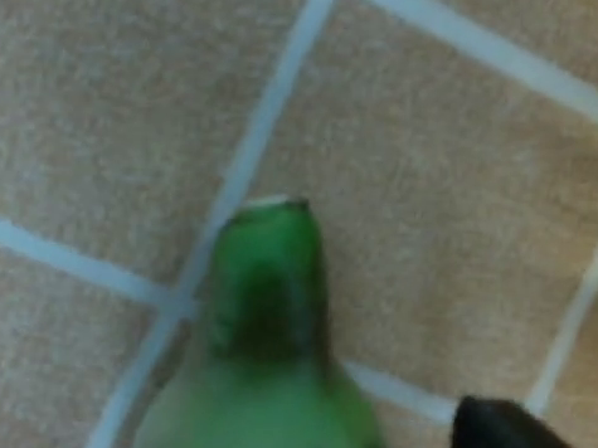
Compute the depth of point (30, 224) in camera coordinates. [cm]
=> 11.3 centimetres.
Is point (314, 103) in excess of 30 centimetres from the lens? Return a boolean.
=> False
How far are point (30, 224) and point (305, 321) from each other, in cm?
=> 2.9 centimetres.
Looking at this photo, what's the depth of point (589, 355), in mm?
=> 146 millimetres.
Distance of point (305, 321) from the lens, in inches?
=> 4.5 inches.
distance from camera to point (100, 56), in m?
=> 0.111 metres.
